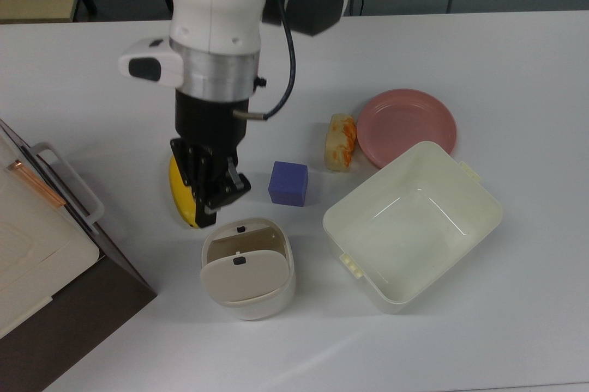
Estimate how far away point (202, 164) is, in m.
0.53
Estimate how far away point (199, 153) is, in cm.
54.4
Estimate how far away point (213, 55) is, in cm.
44.9
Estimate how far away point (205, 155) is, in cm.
53.7
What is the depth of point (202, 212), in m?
0.58
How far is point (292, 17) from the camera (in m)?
0.52
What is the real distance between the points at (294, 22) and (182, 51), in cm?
13.5
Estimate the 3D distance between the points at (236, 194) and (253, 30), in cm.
17.4
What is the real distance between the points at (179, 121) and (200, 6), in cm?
12.7
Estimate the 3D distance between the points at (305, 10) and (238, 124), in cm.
14.0
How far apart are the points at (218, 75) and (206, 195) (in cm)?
15.7
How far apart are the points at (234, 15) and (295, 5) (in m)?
0.10
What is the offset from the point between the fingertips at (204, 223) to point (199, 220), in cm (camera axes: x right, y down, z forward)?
-0.1, -0.5, -1.7
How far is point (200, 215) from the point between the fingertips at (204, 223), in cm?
2.4
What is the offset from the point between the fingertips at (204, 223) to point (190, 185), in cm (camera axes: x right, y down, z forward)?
-1.1, -4.7, -2.0
